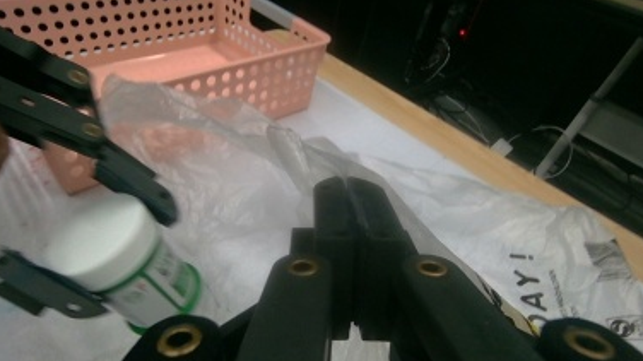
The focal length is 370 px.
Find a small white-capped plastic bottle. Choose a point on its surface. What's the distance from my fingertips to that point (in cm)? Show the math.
Where the fingertips would meet: pixel (345, 220), depth ≈ 11.2 cm
Small white-capped plastic bottle: pixel (108, 252), depth ≈ 12.9 cm
Forward = object depth - fingertip depth = 12.9 - 11.2 = 1.7 cm
Right of the fingertips ≈ -8.1 cm
Down from the fingertips ≈ 1.2 cm
Distance = √(forward² + right² + down²) = √(1.7² + (-8.1)² + 1.2²) = 8.4 cm
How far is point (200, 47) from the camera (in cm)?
50.5
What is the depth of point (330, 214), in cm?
9.2
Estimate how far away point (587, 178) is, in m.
1.550
